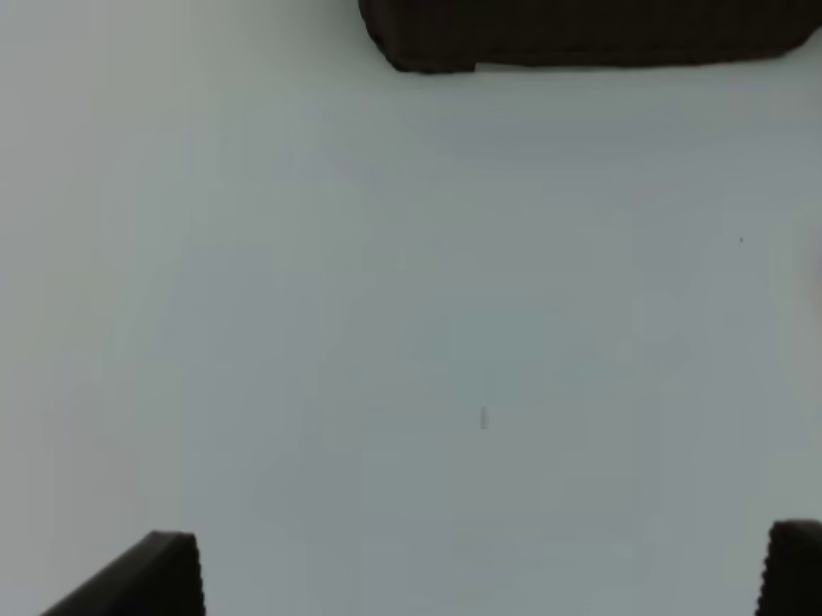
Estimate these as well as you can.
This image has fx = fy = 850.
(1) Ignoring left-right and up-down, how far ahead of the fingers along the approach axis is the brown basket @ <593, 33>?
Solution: About 368 mm
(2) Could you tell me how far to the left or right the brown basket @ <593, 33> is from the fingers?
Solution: Right: 68 mm
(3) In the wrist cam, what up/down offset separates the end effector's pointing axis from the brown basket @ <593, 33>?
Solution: Up: 49 mm
